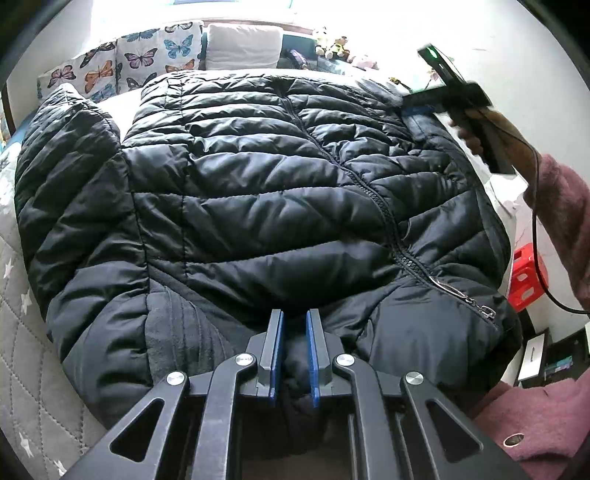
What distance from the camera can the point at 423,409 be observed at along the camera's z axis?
1.93 inches

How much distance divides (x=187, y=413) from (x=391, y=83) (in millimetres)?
1856

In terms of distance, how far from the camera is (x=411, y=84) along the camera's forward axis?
1.186m

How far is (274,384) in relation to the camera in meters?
0.071

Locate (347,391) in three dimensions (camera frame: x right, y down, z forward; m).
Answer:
(0.018, 0.047, 0.066)

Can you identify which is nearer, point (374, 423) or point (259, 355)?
point (374, 423)

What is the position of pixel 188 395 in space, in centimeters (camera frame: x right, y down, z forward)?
(-3.6, 4.7, 5.9)

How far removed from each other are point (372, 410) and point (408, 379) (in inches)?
0.86

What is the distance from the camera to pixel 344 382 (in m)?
0.072

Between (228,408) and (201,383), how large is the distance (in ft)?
0.061

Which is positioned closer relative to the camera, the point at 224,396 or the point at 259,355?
the point at 224,396

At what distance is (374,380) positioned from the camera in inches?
2.66

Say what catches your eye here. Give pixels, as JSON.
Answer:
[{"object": "black quilted puffer jacket", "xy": [258, 192]}, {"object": "grey star-quilted bed", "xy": [26, 332]}]

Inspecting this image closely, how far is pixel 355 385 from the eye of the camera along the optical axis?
0.216 feet

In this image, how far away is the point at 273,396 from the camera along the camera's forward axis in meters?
0.065

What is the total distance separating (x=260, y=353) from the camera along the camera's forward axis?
0.087 m
